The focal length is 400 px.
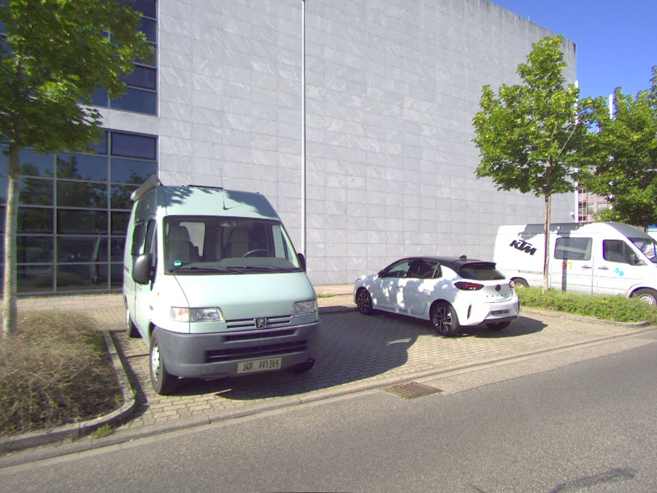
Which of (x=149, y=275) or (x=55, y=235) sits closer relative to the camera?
(x=149, y=275)

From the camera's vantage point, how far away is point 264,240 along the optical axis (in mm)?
6286

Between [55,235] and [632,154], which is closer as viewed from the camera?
[55,235]

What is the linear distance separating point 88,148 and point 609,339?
9.45m

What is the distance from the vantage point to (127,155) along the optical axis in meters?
13.5

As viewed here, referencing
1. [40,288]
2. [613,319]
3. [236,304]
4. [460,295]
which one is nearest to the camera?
[236,304]

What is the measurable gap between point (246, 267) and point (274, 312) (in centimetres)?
62

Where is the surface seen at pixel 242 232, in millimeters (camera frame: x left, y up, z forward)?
(1343, 207, 6262)

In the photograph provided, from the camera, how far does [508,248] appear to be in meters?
14.1

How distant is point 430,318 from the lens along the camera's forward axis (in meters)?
7.95

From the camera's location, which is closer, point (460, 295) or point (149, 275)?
point (149, 275)

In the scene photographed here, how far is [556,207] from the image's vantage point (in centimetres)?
2792

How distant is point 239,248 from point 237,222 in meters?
0.39

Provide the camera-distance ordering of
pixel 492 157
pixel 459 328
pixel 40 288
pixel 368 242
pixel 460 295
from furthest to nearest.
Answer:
pixel 368 242, pixel 40 288, pixel 492 157, pixel 459 328, pixel 460 295

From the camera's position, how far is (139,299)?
195 inches

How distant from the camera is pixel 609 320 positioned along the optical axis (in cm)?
927

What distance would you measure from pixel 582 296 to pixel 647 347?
3.81 m

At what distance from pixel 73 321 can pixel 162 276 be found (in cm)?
294

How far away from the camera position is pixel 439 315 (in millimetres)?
7903

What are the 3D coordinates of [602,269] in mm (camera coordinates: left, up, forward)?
(-7601, -624, 11555)

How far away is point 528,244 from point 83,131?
503 inches

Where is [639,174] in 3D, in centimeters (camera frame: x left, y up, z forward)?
(-1318, 291, 1770)

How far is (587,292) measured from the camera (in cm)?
1074
